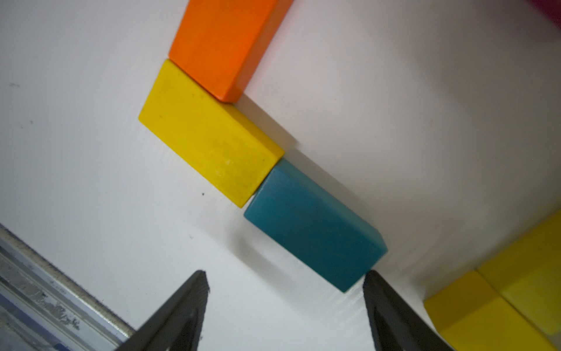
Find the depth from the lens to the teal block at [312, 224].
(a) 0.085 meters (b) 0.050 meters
(a) 0.085 meters
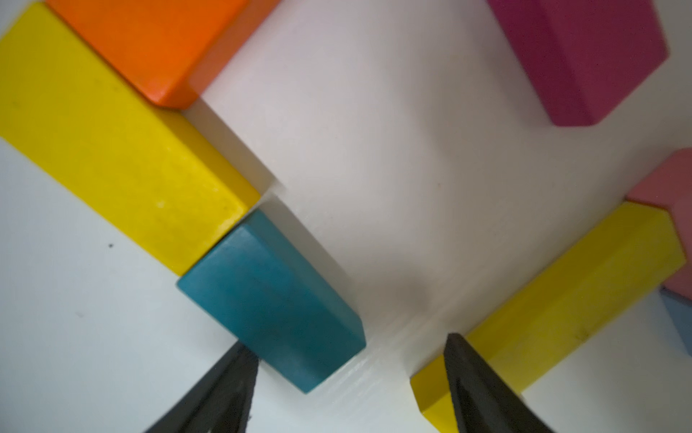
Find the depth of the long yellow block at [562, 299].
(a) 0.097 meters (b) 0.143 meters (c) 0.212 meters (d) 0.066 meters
(a) 0.097 meters
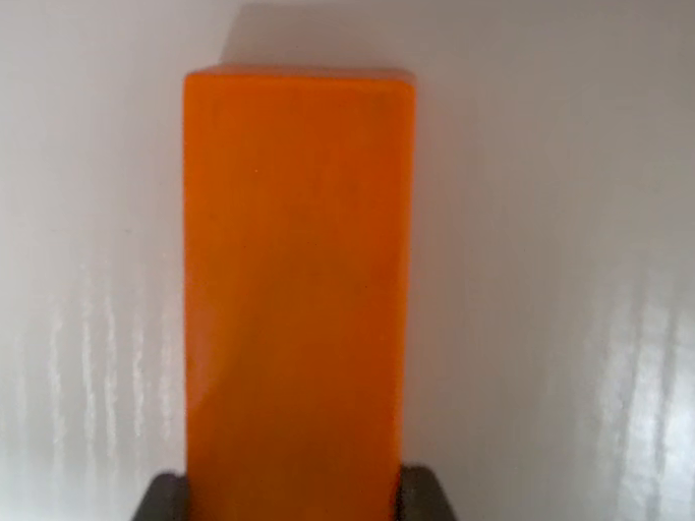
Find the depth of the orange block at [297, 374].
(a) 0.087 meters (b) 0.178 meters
(a) 0.087 meters
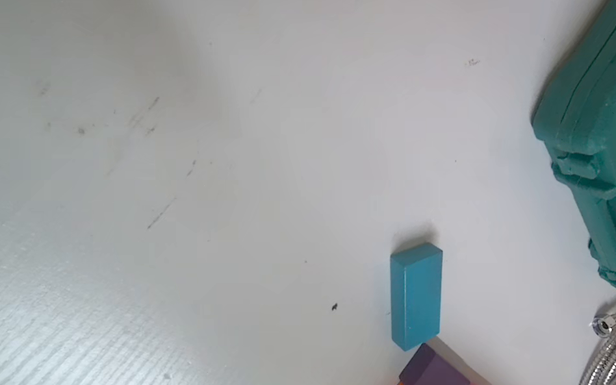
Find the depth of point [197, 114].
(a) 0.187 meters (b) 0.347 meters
(a) 0.187 meters
